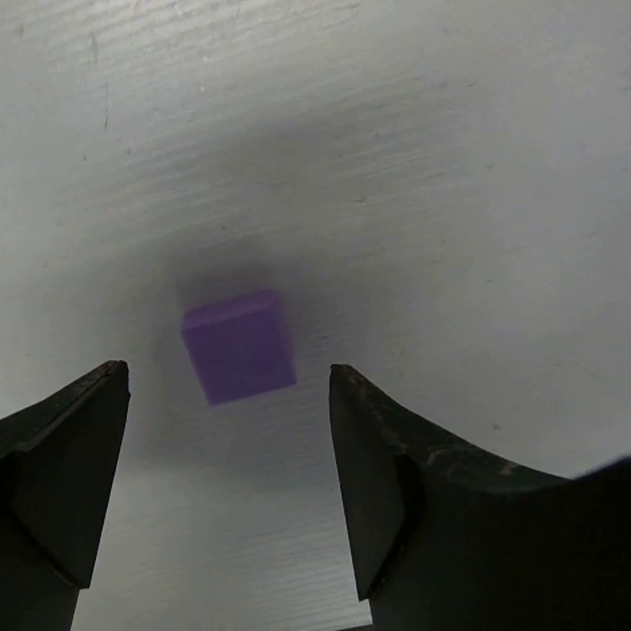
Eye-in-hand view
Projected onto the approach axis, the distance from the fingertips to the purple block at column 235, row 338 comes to 15 millimetres.
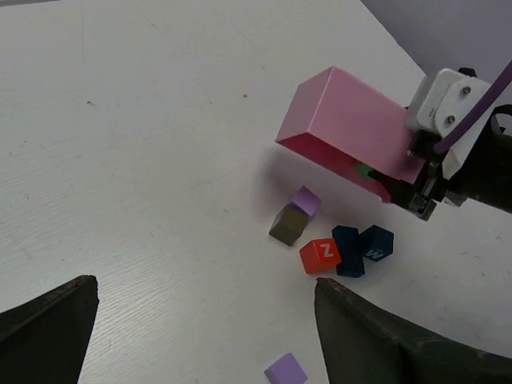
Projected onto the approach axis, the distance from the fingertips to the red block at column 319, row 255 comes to 175 millimetres.
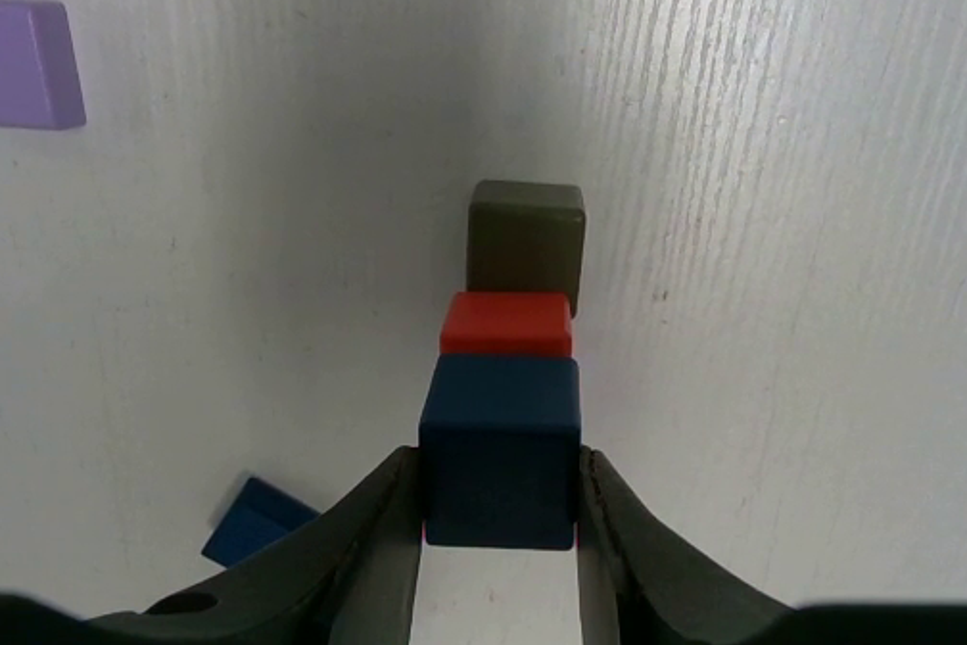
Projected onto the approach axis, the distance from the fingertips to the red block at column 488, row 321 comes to 39 millimetres.
